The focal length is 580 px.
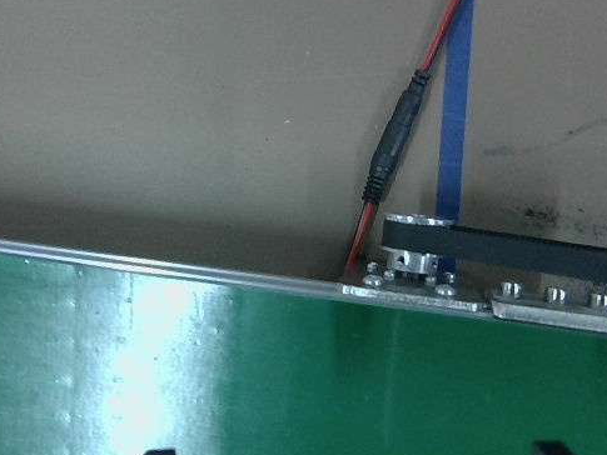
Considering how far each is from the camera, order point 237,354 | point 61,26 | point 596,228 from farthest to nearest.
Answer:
point 61,26 → point 596,228 → point 237,354

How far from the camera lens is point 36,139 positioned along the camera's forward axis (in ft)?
0.931

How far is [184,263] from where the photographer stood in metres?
0.276

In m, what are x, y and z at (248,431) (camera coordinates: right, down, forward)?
(-0.020, 0.074, 0.209)

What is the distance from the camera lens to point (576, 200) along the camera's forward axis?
24.4 centimetres

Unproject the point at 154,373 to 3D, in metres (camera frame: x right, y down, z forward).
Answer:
(-0.055, 0.054, 0.214)

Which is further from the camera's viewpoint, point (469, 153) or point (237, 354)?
point (469, 153)

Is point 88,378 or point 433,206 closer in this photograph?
point 88,378

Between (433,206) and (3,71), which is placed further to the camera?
(3,71)

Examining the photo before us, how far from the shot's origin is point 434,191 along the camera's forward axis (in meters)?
0.254

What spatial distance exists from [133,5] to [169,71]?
35mm

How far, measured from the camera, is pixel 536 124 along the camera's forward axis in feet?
0.802

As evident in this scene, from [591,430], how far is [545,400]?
0.058 ft

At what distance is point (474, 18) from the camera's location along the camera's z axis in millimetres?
245

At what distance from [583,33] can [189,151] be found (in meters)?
0.178

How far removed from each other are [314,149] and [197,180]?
0.057 meters

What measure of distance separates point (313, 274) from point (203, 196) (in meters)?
0.063

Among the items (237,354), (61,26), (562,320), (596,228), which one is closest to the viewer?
(562,320)

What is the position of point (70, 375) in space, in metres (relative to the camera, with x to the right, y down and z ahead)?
(-0.089, 0.057, 0.220)

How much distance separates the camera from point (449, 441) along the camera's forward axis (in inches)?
7.71

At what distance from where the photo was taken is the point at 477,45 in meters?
0.246

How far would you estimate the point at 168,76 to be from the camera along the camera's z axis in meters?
0.270

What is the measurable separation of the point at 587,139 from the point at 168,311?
0.604ft
